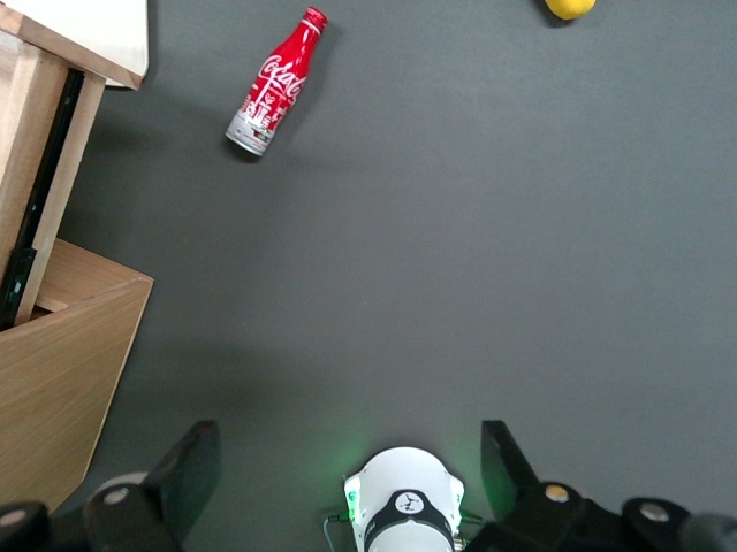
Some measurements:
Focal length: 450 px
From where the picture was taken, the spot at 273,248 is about 63 centimetres away.
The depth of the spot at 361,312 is 65 centimetres.
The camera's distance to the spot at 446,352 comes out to 67 centimetres.
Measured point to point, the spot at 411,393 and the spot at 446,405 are 6 centimetres apart.
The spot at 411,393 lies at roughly 69 centimetres from the camera.
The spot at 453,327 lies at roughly 66 centimetres from the camera.
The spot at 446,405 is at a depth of 69 centimetres.
